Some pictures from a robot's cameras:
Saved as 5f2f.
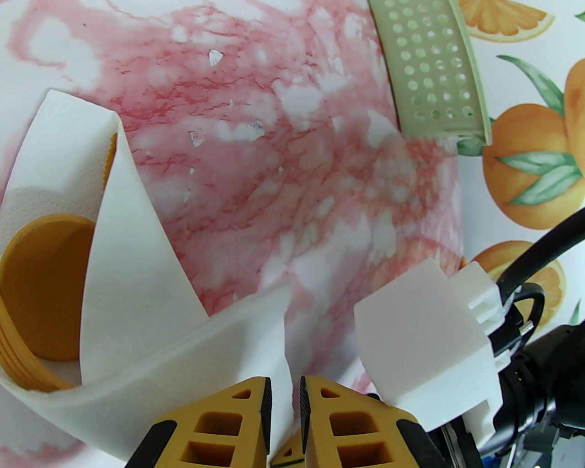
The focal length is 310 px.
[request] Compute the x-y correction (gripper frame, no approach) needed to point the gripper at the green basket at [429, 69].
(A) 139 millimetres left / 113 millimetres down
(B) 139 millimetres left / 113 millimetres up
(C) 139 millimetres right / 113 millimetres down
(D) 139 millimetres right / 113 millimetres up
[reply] D
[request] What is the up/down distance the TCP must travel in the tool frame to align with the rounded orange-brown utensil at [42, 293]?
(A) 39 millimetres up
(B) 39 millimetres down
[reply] A
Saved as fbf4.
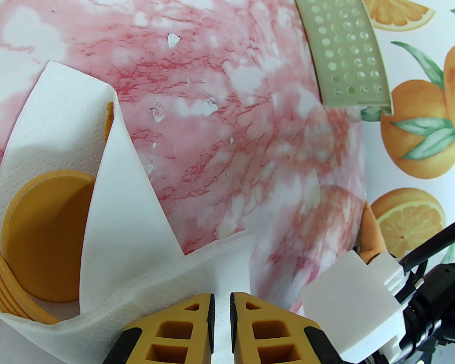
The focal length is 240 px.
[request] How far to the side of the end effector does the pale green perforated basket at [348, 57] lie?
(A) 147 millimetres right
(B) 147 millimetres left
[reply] A
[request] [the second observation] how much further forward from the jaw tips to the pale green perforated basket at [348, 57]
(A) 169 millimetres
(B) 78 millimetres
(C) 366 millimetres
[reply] A
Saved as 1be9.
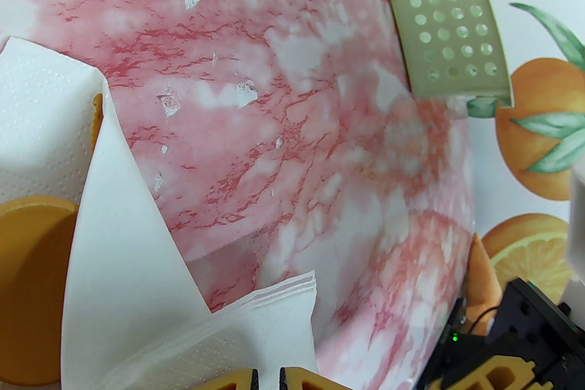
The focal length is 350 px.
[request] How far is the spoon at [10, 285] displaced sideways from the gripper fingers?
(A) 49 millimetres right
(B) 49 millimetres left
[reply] B
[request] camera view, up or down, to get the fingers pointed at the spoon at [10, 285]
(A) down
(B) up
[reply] B
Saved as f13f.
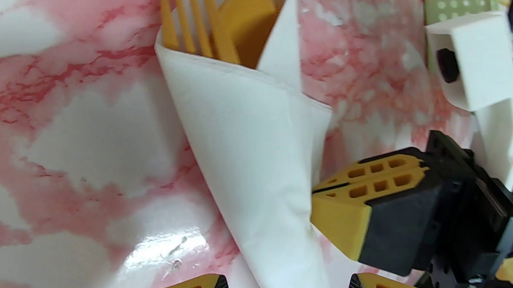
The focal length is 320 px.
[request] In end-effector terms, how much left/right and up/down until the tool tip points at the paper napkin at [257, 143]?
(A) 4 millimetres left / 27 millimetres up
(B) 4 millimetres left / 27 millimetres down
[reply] A
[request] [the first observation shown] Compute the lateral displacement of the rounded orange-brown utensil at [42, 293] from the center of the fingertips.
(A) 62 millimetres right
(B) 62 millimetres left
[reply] B
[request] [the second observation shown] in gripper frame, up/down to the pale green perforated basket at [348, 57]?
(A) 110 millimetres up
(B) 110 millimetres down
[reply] A
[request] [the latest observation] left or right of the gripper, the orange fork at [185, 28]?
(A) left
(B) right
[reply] A
